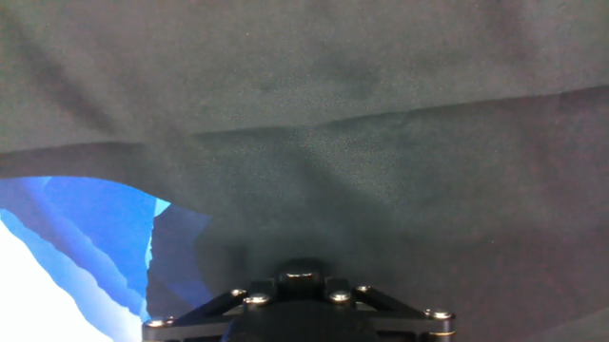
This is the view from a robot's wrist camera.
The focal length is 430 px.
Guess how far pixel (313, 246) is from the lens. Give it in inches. about 10.0 inches
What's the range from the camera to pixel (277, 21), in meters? about 0.205 meters
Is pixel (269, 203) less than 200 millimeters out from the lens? no
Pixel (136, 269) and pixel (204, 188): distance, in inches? about 2.5 inches
